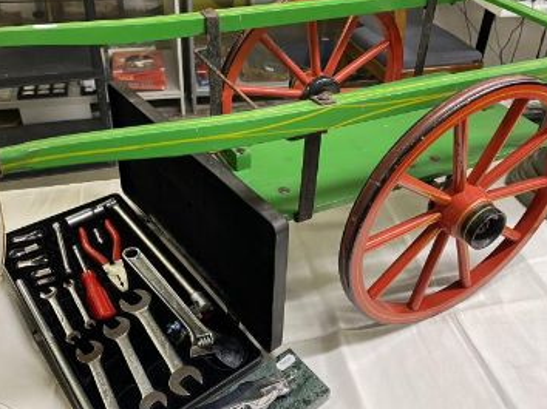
(1) Roughly how long would you say the foam tool tray is?
Solution: 32.3 centimeters.
(2) Roughly how long would you say the open tool case lid is?
Solution: 38.8 centimeters.
(3) the foam tool tray, width
Solution: 22.3 centimeters.
